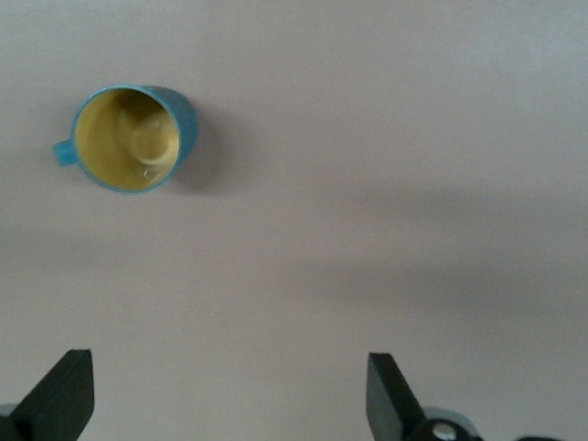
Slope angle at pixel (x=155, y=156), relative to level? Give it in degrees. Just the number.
5

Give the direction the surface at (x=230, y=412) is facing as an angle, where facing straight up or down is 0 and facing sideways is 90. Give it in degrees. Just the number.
0

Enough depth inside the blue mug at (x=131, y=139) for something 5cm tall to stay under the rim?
Yes.

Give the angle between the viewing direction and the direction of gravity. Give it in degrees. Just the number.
18

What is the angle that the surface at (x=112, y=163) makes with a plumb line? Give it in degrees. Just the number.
1

